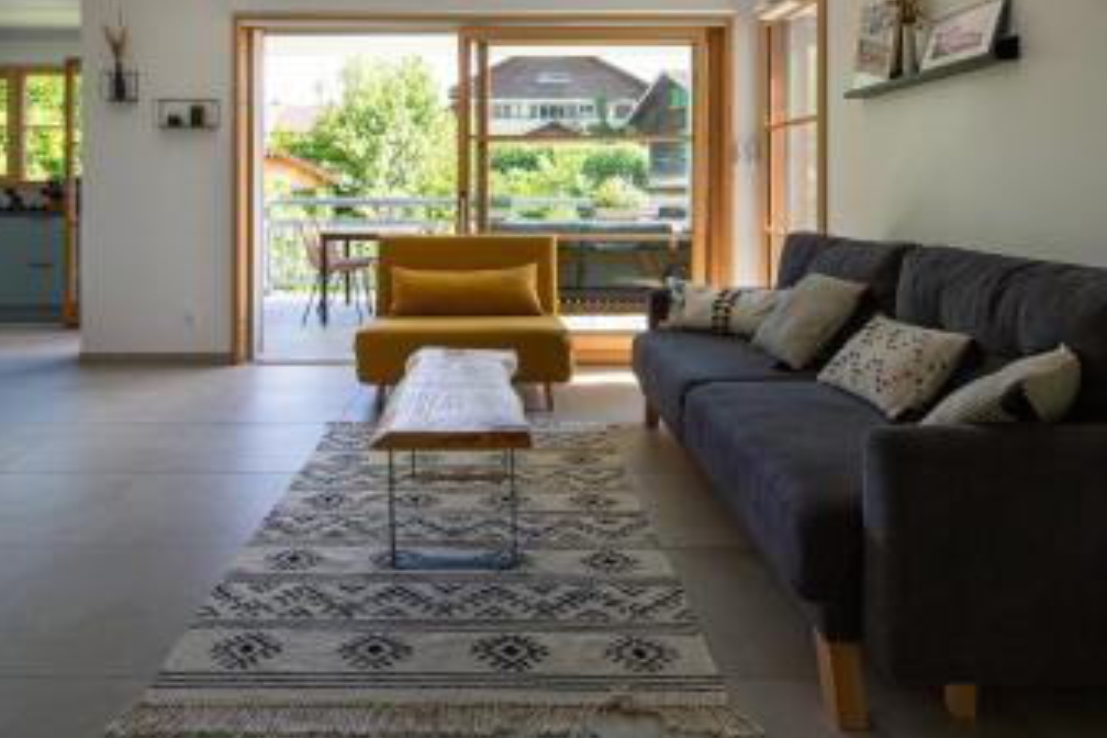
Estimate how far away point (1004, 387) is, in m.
1.980
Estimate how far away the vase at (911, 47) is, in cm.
390.0
